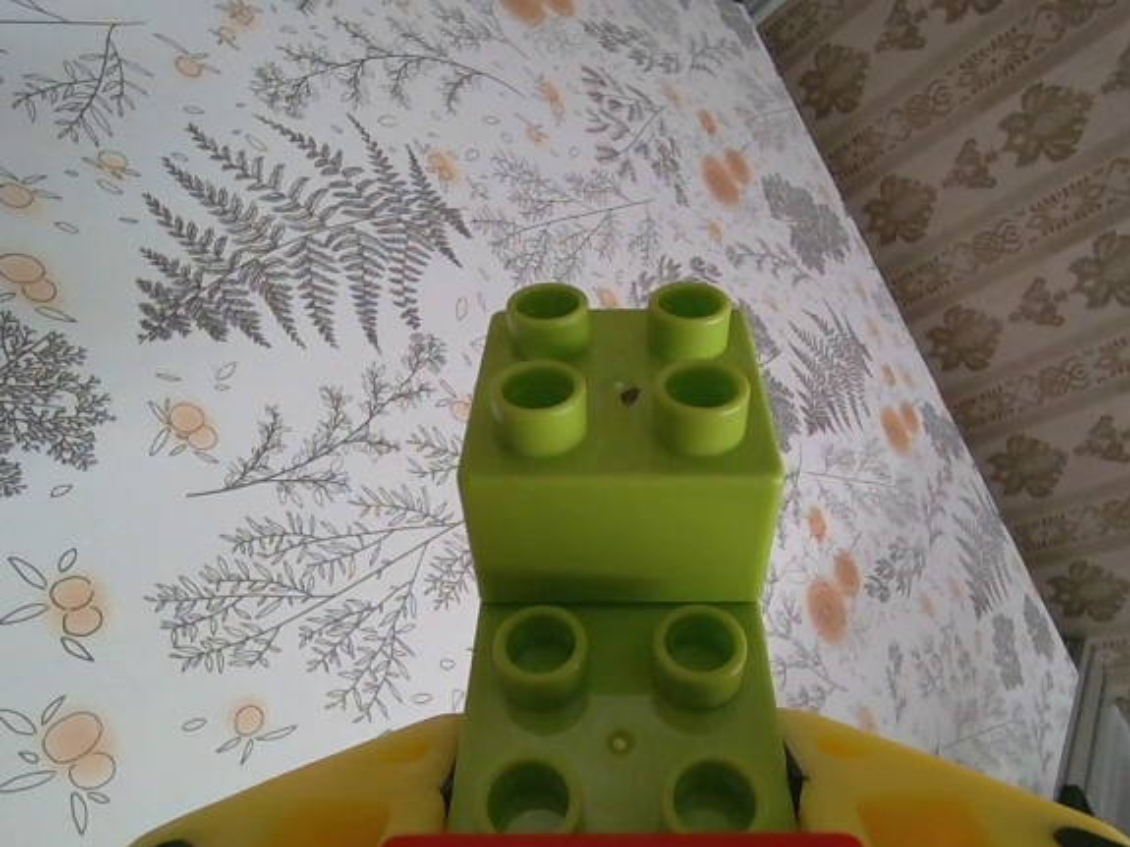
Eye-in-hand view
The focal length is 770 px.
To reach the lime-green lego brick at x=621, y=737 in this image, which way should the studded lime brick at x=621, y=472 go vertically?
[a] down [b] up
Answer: a
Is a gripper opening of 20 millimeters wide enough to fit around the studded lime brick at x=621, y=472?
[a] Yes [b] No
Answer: b
